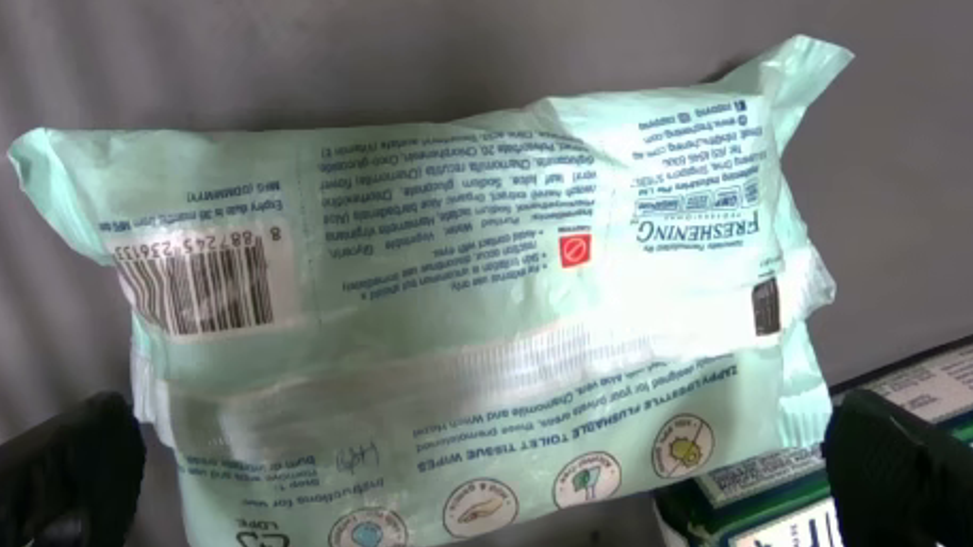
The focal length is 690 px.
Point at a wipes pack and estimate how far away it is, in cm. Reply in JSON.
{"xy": [469, 330], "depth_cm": 10.5}
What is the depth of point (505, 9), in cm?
12.5
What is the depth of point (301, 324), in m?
0.100
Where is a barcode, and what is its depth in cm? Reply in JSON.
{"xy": [199, 290], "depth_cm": 9.5}
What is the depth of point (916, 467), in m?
0.075
